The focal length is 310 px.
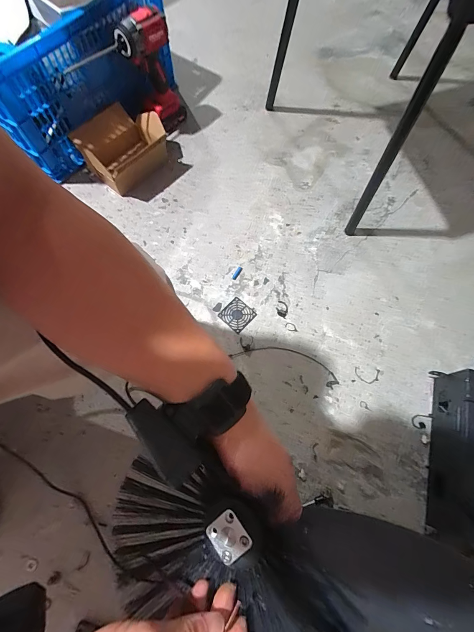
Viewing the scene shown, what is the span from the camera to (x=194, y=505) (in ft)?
1.03

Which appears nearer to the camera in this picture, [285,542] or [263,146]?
[285,542]

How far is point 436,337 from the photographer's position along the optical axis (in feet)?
2.12

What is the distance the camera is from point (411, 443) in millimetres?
571

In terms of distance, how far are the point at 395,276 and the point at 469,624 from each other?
1.866ft

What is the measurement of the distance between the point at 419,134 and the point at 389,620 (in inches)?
41.93

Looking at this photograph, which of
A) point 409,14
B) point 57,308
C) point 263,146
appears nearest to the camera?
point 57,308

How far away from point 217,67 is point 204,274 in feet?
2.56

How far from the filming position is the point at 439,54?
0.40 m

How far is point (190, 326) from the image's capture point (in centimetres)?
25.3

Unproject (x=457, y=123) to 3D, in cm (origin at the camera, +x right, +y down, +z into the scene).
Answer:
(65.2, -57.0, 92.4)

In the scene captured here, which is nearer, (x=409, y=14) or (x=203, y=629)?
(x=203, y=629)

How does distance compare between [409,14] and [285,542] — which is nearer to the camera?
[285,542]

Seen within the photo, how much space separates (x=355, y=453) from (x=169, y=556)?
14.78 inches

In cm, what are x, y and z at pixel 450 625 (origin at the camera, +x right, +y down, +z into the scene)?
(20.9, 30.2, 30.6)

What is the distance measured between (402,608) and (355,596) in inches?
1.79

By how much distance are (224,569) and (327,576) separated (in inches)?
5.50

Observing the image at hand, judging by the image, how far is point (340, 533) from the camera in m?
0.36

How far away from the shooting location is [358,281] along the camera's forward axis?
27.15 inches

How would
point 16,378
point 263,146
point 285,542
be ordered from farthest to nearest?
1. point 263,146
2. point 285,542
3. point 16,378

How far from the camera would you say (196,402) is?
0.787ft

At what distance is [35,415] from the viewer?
1.924ft

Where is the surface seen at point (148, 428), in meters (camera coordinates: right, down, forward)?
(-0.070, 0.089, 0.248)
